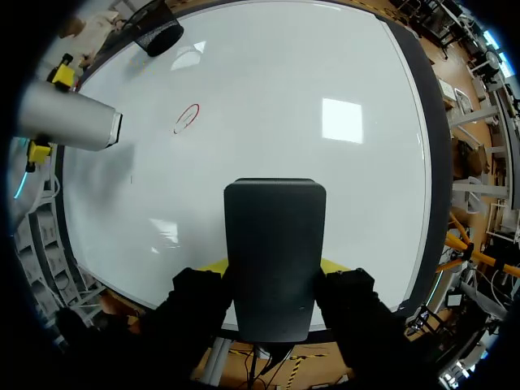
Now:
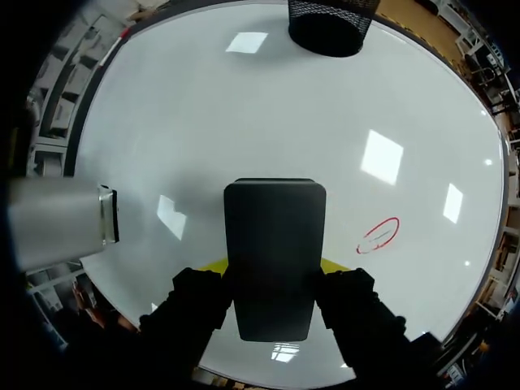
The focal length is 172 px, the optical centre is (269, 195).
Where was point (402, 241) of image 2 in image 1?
[206, 114]
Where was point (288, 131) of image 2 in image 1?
[141, 98]
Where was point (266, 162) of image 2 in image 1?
[134, 115]
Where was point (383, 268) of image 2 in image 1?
[198, 137]
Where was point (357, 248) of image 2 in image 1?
[174, 131]
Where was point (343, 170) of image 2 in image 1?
[161, 99]
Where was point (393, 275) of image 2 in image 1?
[210, 139]
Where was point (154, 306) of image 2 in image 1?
[107, 241]
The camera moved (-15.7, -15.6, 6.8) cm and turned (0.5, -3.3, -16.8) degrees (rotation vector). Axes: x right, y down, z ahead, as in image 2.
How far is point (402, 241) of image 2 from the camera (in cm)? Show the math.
Match in image 1: (206, 114)
Lens distortion: too large to triangulate
Estimated depth ≈ 11.8 cm
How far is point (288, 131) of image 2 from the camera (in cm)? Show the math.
Match in image 1: (141, 98)
Lens distortion: too large to triangulate
Estimated depth ≈ 12.7 cm
